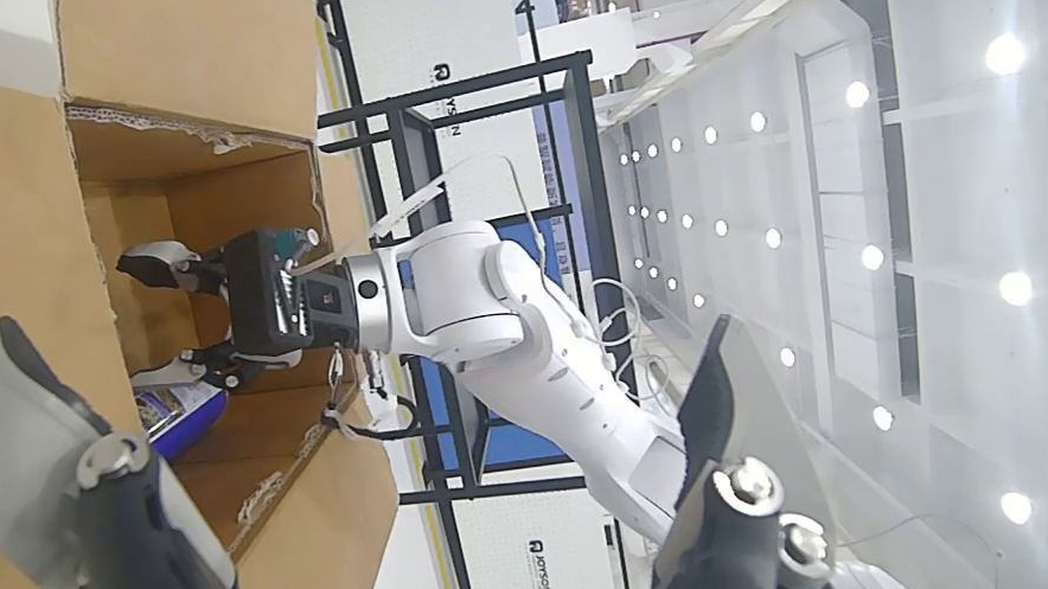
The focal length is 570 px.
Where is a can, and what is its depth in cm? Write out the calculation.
Location: (181, 418)
Endpoints: (181, 385), (186, 451)
Size in the image = √((186 - 181)² + (451 - 385)²) = 66 px
Physical size ≈ 4.8 cm
Distance = focal length · physical size / size in the image = 570 · 4.8 / 66 = 41.5 cm
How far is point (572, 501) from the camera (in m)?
3.329
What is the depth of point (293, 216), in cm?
52.2
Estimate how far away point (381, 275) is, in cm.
40.6
